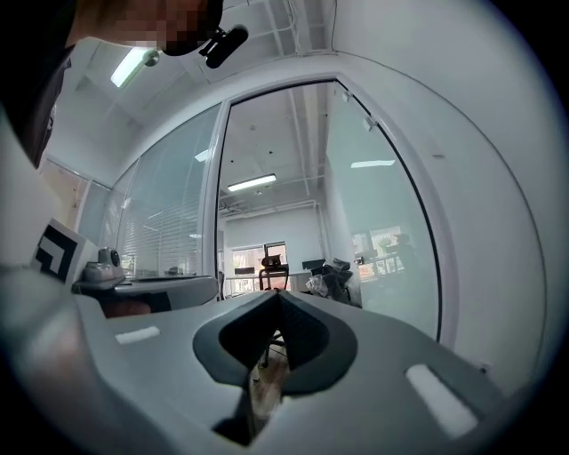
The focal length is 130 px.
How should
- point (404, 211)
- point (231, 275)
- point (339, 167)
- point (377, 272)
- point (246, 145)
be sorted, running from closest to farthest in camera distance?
point (404, 211)
point (377, 272)
point (339, 167)
point (246, 145)
point (231, 275)

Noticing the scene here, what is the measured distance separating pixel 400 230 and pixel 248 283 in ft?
15.27

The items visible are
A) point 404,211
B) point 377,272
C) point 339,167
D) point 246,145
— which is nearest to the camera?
point 404,211

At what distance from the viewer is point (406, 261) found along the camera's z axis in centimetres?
51.9

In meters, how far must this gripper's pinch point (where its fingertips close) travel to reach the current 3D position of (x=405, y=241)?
0.73

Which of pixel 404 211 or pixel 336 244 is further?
pixel 336 244

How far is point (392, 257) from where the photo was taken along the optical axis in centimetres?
64.1

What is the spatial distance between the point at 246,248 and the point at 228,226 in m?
1.17

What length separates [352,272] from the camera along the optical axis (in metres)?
2.23

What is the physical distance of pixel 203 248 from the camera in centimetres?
51.4

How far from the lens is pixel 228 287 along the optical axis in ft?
14.21

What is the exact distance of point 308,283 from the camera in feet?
8.22

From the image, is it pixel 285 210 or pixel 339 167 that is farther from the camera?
pixel 285 210

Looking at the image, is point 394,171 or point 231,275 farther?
point 231,275

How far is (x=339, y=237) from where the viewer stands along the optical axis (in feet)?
10.88

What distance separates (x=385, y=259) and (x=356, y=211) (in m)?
0.52

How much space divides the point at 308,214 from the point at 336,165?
318.2 cm

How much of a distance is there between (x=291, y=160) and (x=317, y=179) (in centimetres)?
120.9

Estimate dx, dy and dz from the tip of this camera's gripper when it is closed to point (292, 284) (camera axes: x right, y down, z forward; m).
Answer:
(0.301, 1.807, 3.922)

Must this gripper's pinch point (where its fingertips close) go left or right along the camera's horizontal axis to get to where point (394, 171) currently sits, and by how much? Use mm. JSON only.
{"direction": "right", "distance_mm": 550}

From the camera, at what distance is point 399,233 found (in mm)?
566

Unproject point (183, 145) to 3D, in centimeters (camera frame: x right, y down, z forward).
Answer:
(-75.0, -60.6, 78.0)

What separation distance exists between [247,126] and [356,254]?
9.680ft

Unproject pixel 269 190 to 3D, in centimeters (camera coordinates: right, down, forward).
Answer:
(-51.2, -131.5, 488.1)

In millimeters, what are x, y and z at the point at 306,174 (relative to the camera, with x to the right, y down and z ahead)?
(700, -1589, 3969)

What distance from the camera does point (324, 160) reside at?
10.953ft

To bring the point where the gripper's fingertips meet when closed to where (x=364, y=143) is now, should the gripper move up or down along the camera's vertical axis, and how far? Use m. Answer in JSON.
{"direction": "up", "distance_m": 0.585}
